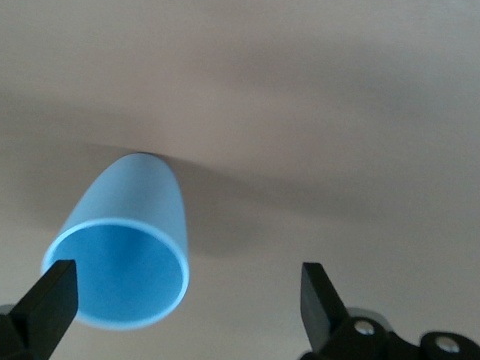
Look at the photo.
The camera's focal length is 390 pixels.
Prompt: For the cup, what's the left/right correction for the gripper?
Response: left 5.8 centimeters

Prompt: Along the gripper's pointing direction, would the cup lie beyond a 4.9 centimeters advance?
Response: yes

